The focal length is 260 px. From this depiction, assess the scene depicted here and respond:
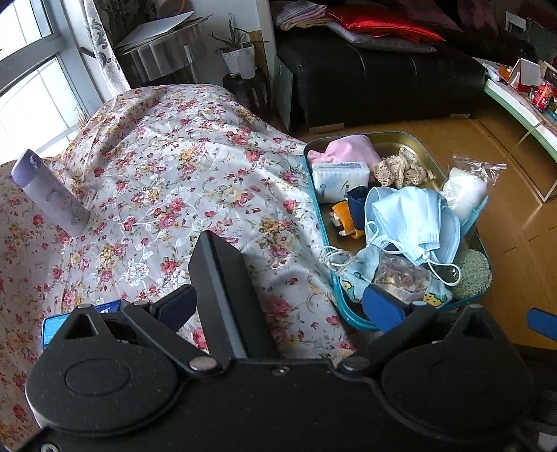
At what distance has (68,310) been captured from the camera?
277mm

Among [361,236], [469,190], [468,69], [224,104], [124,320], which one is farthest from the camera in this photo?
[468,69]

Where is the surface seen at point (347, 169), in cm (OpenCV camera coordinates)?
(8.4, -7.1, 31.4)

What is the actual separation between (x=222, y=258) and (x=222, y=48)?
3.329 ft

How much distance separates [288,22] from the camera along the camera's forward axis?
0.903 meters

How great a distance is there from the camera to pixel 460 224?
0.234 metres

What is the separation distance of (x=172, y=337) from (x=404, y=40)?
107.7 cm

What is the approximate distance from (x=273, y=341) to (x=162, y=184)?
0.998ft

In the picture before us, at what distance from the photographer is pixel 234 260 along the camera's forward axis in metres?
0.256

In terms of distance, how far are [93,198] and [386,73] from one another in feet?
3.255

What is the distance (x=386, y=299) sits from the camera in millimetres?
106

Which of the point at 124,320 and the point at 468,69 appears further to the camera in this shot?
the point at 468,69

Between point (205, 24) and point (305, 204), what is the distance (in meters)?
0.970

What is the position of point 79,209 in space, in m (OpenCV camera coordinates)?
(-0.358, -0.030, 0.361)

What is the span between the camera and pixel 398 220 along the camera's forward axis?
0.235 m

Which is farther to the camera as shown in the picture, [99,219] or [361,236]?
[99,219]

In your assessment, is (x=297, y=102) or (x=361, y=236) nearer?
(x=361, y=236)

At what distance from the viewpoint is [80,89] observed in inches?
34.45

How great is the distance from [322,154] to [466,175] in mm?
203

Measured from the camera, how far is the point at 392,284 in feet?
0.695

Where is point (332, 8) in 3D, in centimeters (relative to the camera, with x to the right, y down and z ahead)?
(23.0, -96.6, 83.2)

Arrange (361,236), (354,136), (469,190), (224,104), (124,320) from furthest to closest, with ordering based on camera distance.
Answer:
(224,104), (354,136), (361,236), (469,190), (124,320)

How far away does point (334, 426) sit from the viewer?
0.039 m
